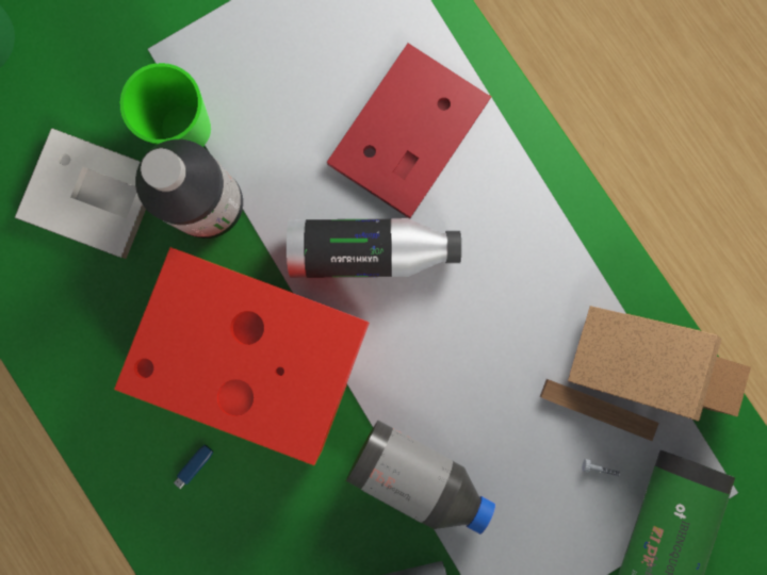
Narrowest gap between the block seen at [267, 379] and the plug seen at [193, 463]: 3.2 cm
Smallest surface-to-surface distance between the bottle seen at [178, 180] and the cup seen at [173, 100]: 0.5 cm
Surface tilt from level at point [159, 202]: 53 degrees
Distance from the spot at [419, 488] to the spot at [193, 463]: 21.3 cm
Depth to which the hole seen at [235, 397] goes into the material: 0.4 cm
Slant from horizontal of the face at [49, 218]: 0 degrees
